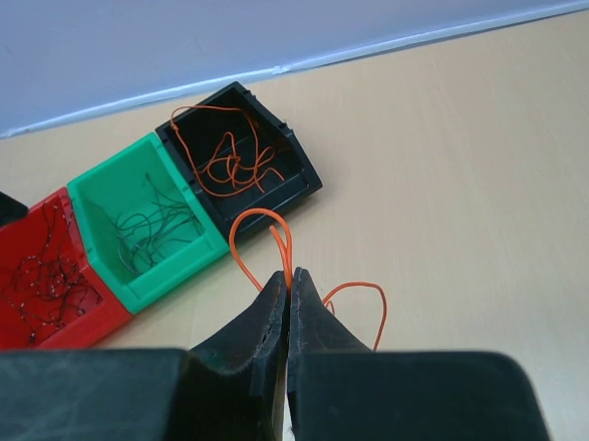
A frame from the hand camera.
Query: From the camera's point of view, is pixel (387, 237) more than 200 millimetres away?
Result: Yes.
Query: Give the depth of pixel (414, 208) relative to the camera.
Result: Around 413 millimetres.
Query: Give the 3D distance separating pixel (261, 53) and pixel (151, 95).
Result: Around 212 millimetres.
